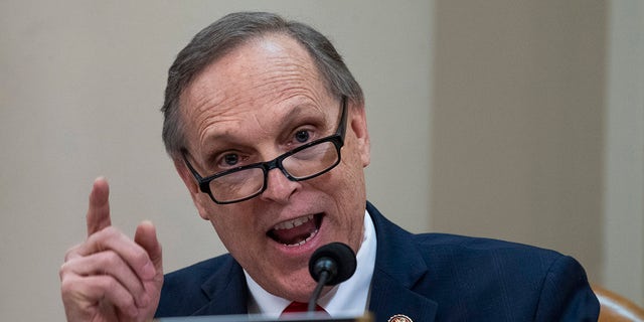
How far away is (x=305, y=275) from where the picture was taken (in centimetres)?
508

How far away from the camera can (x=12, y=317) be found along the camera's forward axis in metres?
7.68

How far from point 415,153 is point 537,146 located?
0.51 metres

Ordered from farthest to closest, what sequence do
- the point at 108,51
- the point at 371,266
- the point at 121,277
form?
the point at 108,51 > the point at 371,266 > the point at 121,277

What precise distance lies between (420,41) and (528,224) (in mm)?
848

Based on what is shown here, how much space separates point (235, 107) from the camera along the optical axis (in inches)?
200

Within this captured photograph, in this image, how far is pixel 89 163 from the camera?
7758 mm

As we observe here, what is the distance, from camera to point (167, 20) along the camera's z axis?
781cm

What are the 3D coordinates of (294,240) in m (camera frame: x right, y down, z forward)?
(-0.07, 0.20, 5.09)

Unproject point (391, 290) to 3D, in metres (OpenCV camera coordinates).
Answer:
(0.18, 0.34, 5.31)

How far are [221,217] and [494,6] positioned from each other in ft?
9.84

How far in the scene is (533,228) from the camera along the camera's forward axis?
8.06 m

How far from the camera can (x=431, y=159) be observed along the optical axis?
8.23 m

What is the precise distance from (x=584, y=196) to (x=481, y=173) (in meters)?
0.41

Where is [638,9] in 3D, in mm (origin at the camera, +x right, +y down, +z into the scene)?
(1216, -582, 7859)

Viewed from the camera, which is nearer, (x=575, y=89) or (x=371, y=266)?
(x=371, y=266)

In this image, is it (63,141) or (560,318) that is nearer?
(560,318)

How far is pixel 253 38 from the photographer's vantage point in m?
5.27

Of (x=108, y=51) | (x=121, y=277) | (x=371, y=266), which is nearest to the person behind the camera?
(x=121, y=277)

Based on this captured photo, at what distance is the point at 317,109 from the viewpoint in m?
5.16

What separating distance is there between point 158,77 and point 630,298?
2.00 metres

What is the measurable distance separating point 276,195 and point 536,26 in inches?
129

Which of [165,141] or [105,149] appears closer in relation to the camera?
[165,141]
